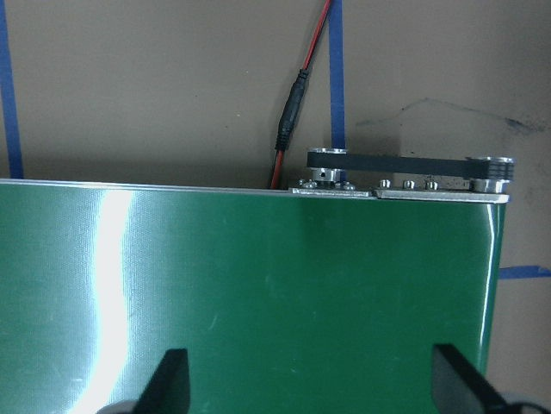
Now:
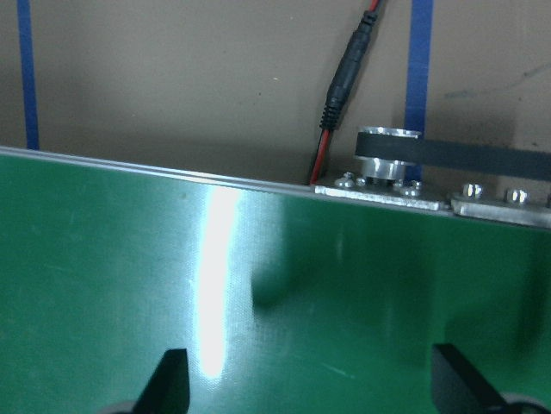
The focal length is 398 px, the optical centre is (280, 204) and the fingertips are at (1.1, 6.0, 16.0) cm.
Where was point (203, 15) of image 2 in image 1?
[176, 69]
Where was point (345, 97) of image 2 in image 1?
[292, 128]
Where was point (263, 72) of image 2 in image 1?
[228, 111]
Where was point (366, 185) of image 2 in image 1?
[317, 186]
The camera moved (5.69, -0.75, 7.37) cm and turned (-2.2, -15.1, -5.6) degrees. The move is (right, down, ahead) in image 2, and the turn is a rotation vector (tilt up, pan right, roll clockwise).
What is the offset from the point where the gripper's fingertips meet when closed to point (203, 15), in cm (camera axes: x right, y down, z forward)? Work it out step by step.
In image 1: (176, 69)
Lens distortion: small
With the camera's turn undone = (176, 69) rotated by (2.2, 15.1, 5.6) degrees = (296, 51)
Shift in x = 296 − 203 = 93 px
Pixels from centre = 296 − 280 = 16 px
Depth = (focal length × move right − pixels from centre × move ahead) / shift = (398 × 5.69 − 16 × 7.37) / 93 = (2264.62 − 117.92) / 93 = 2146.7 / 93 = 23.1 cm
Right of the camera = (x − centre x) × depth / focal length = (203 − 280) × 23.1 / 398 = -4.5 cm
Down from the camera = (y − centre y) × depth / focal length = (15 − 204) × 23.1 / 398 = -11.0 cm
Offset = (right, down, depth) − fingertips = (-4.5, -11.0, 23.1) − (1.1, 6.0, 16.0) = (-5.6, -17.0, 7.1) cm
Would closing now pinch that exact spot? no
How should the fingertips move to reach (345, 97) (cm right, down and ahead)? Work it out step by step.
In image 1: (292, 128)
Lens distortion: small
With the camera's turn undone = (292, 128) rotated by (2.2, 15.1, 5.6) degrees = (410, 115)
Shift in x = 410 − 345 = 65 px
Pixels from centre = 410 − 280 = 130 px
Depth = (focal length × move right − pixels from centre × move ahead) / shift = (398 × 5.69 − 130 × 7.37) / 65 = (2264.62 − 958.1) / 65 = 1306.52 / 65 = 20.1 cm
Right of the camera = (x − centre x) × depth / focal length = (345 − 280) × 20.1 / 398 = 3.3 cm
Down from the camera = (y − centre y) × depth / focal length = (97 − 204) × 20.1 / 398 = -5.4 cm
Offset = (right, down, depth) − fingertips = (3.3, -5.4, 20.1) − (1.1, 6.0, 16.0) = (2.2, -11.4, 4.1) cm
Would closing now pinch that exact spot? no
